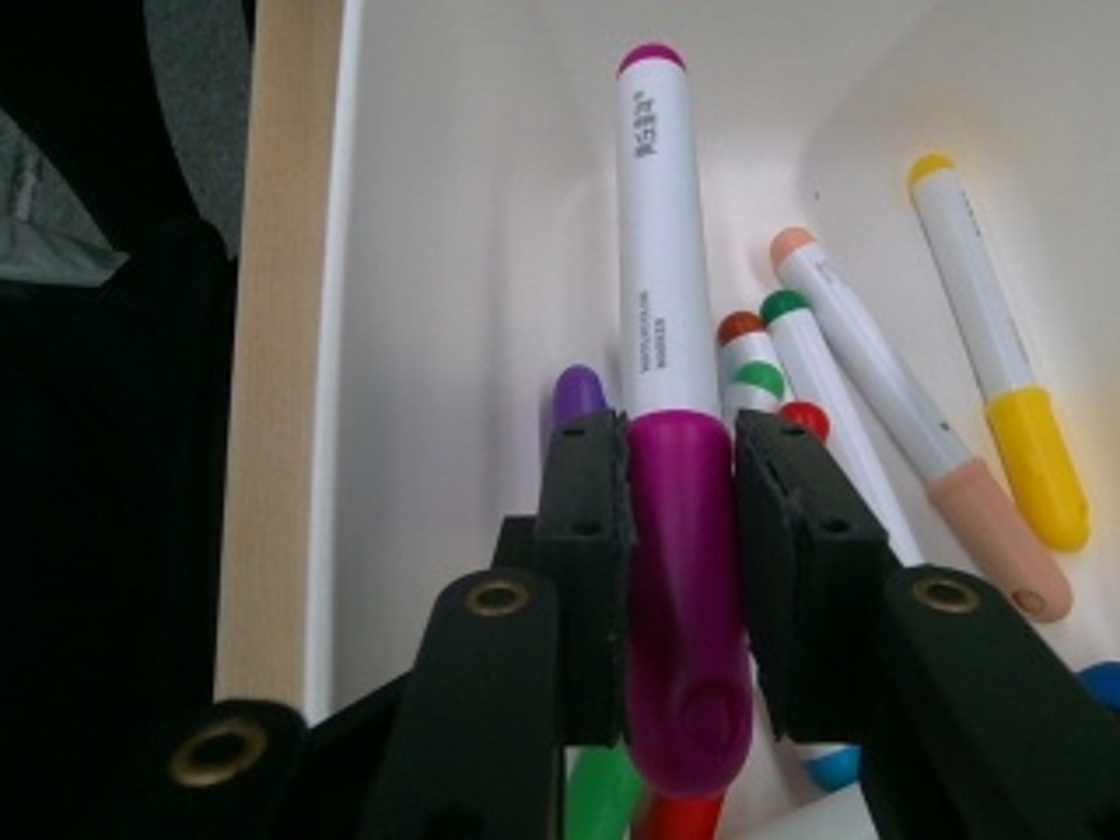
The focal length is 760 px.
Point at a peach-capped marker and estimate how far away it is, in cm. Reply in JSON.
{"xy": [964, 491], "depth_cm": 20.6}
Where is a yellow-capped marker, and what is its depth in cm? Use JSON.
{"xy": [1020, 411], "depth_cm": 21.7}
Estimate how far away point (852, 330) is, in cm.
22.2
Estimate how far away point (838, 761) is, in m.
0.19
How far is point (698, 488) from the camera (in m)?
0.09
